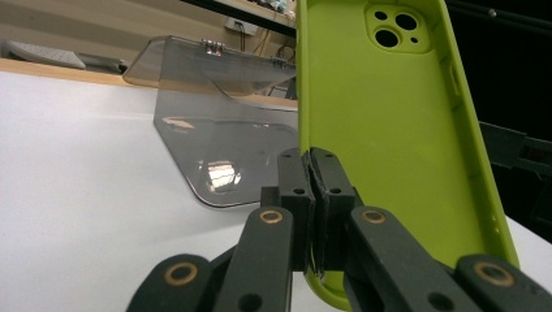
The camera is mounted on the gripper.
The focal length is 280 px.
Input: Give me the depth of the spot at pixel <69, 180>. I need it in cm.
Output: 21.1 cm from the camera.
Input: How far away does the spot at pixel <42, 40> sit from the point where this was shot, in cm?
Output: Maybe 109.1 cm.
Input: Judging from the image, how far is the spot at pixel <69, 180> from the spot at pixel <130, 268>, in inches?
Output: Around 3.7 in.
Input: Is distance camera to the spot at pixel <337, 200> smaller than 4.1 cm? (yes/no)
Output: no
